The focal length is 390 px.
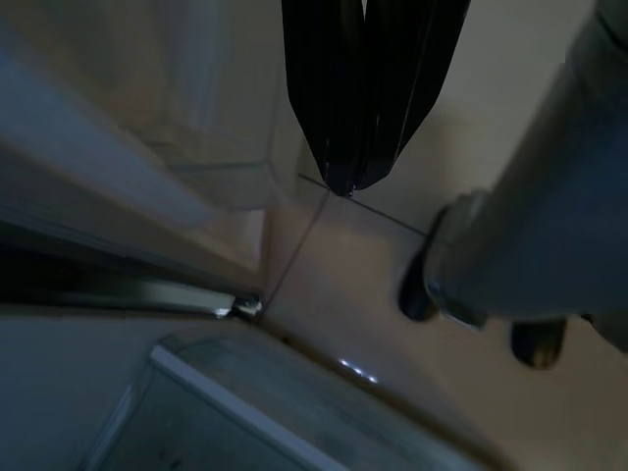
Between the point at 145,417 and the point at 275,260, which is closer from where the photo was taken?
the point at 145,417

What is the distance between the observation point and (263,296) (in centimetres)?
60.8

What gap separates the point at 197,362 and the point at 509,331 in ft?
1.52

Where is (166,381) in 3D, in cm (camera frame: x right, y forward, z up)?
(-11.9, 30.8, -11.1)

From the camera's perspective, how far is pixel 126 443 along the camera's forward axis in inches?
12.00

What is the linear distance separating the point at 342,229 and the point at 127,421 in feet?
1.32

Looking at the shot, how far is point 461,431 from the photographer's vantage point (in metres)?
0.56

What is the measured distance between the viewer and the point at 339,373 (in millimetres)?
592

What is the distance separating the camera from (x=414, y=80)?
0.07 metres

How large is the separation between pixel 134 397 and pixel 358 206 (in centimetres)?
42.2

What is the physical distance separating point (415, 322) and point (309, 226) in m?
0.22

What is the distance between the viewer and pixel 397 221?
2.023 ft

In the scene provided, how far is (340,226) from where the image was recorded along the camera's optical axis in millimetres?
621

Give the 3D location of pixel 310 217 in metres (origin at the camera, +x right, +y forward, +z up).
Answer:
(-0.009, 0.624, 0.038)

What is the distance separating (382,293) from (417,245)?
0.09 metres

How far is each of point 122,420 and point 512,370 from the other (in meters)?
0.52

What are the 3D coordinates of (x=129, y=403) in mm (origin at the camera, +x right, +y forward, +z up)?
(-147, 303, -128)

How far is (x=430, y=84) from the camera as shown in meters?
0.07

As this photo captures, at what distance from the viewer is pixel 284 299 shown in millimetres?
614
